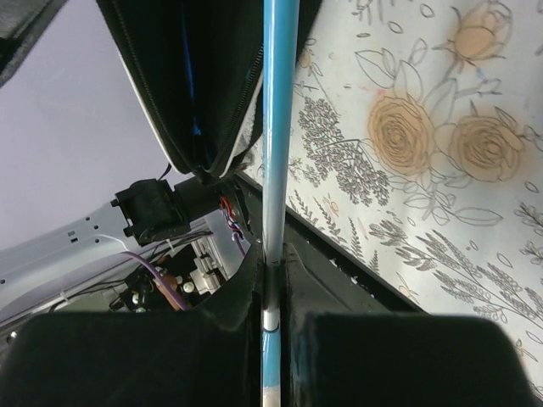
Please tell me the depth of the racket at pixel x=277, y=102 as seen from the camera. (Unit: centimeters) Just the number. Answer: 7.8
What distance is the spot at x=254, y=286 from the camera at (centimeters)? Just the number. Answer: 9.5
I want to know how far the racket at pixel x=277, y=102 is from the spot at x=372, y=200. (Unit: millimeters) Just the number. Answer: 134
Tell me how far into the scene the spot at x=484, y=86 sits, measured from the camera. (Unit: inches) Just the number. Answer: 4.4
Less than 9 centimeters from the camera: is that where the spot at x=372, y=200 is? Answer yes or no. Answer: no
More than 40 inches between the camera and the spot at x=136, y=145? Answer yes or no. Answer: no
